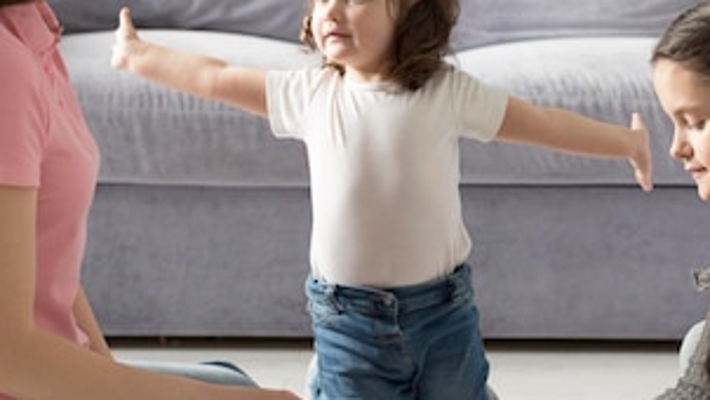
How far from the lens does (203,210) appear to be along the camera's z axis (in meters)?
3.19

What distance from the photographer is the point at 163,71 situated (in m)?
2.65

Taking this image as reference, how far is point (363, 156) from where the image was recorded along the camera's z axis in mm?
2447

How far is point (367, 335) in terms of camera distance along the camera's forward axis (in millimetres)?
2456

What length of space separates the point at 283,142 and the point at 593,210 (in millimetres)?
492

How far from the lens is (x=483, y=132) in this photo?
2481 millimetres

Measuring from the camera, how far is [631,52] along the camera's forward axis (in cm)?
331

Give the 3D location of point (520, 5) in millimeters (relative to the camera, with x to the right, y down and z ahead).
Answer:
(297, -348, 3650)

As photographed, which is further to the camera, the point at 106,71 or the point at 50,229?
the point at 106,71

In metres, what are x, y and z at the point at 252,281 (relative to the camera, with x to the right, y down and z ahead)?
(-0.16, 0.13, 3.20)

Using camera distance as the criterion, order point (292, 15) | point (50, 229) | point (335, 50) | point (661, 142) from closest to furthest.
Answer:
point (50, 229), point (335, 50), point (661, 142), point (292, 15)

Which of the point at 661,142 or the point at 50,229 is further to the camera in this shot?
the point at 661,142

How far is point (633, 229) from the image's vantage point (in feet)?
10.3

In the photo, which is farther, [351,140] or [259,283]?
[259,283]

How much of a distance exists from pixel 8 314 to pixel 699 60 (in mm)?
756

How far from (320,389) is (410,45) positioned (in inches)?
17.3

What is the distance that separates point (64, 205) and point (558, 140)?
0.76 m

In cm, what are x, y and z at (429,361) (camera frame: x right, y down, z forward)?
(9, 20, 249)

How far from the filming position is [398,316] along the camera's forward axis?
2452mm

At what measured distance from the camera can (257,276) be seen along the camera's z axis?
3.20 meters

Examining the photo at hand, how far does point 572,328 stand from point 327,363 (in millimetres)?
785

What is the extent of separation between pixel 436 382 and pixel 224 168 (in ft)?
2.53

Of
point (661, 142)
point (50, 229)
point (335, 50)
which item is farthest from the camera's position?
point (661, 142)
